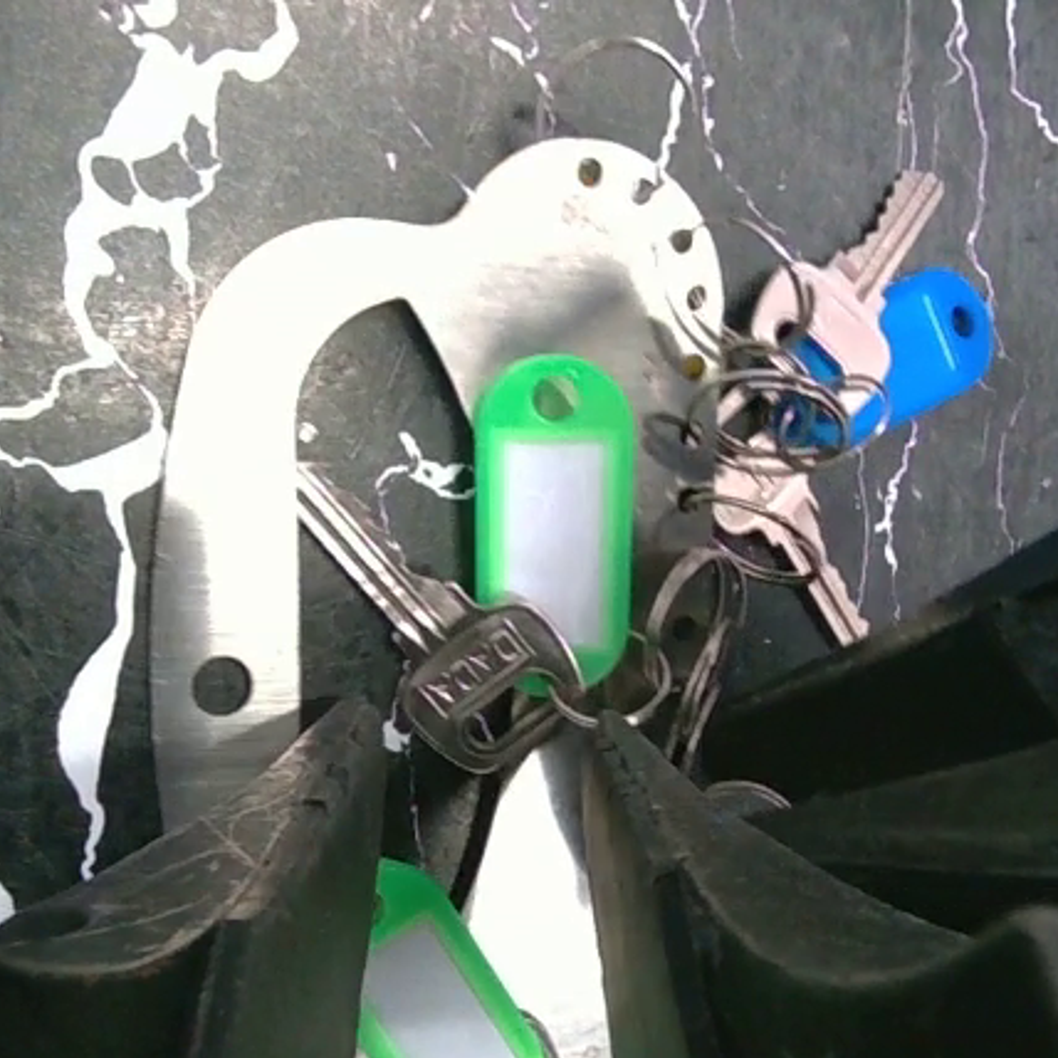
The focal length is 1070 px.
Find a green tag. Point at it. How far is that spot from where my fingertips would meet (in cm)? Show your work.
Where the fingertips would meet: at (477, 731), depth ≈ 14.9 cm
Green tag: at (554, 421), depth ≈ 15.1 cm
Forward = object depth - fingertip depth = 15.1 - 14.9 = 0.2 cm
Right of the fingertips ≈ 1.1 cm
Down from the fingertips ≈ -4.3 cm
Total distance = √(forward² + right² + down²) = √(0.2² + 1.1² + (-4.3)²) = 4.4 cm
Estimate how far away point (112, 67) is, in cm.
13.2
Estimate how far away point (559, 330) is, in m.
0.15
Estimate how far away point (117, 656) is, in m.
0.14
